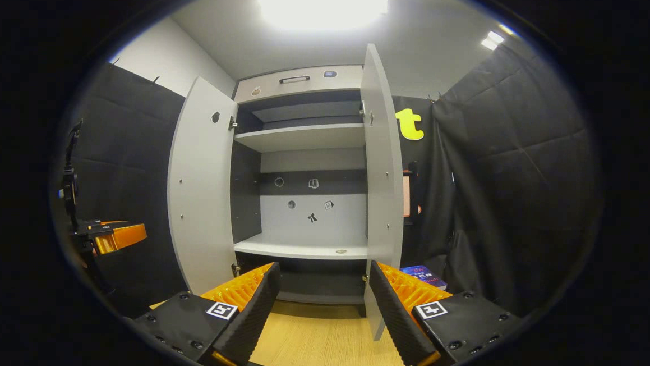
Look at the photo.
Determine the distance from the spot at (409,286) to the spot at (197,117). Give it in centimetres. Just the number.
51.4
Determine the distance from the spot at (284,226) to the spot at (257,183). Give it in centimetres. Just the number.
22.6
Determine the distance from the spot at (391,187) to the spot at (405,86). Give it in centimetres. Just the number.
104.1
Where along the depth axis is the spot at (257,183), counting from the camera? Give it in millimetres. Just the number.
682
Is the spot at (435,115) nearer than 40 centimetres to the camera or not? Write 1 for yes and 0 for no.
0
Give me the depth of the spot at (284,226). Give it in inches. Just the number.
27.4
